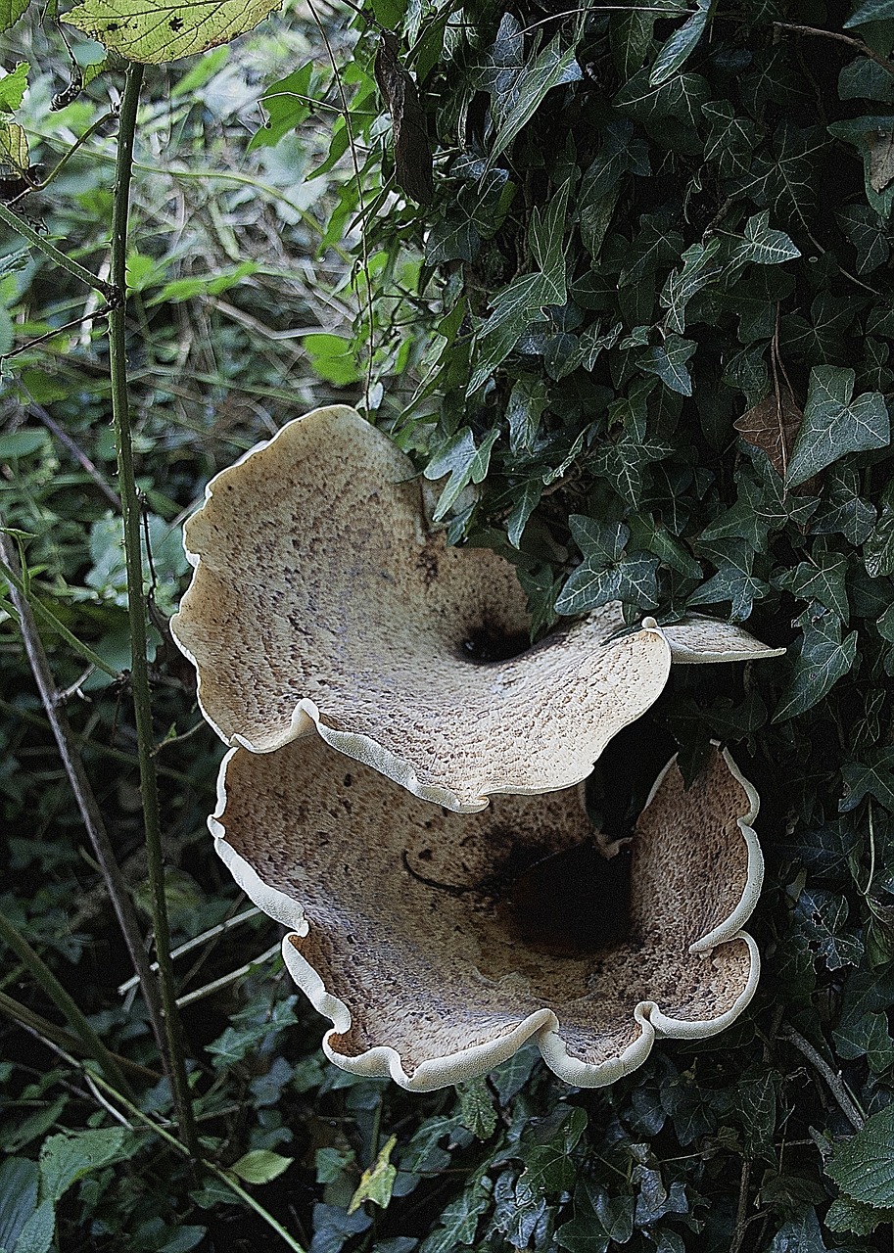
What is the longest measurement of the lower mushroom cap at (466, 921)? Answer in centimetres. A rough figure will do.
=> 26
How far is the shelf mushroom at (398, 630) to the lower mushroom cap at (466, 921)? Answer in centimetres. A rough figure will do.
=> 16
